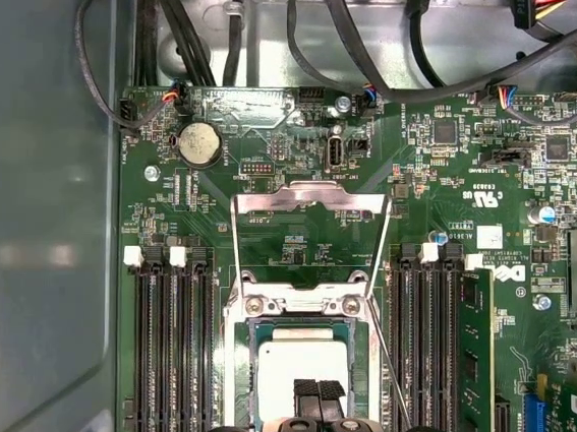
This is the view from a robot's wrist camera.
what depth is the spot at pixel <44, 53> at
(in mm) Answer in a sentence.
The spot at pixel <44, 53> is at a depth of 141 millimetres.
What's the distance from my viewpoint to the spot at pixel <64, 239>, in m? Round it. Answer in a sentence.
The distance between the lens and the spot at pixel <64, 239> is 0.15 metres.
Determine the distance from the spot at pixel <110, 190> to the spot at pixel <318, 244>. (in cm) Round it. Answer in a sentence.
The distance separating the spot at pixel <110, 190> and the spot at pixel <318, 244> is roughly 10 centimetres.
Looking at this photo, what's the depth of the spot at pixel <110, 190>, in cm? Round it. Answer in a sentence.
From the viewpoint of this photo, the spot at pixel <110, 190> is 19 centimetres away.
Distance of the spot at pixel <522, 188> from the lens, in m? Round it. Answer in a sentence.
The spot at pixel <522, 188> sits 0.20 metres from the camera.
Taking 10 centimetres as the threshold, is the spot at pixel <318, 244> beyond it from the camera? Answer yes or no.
Yes
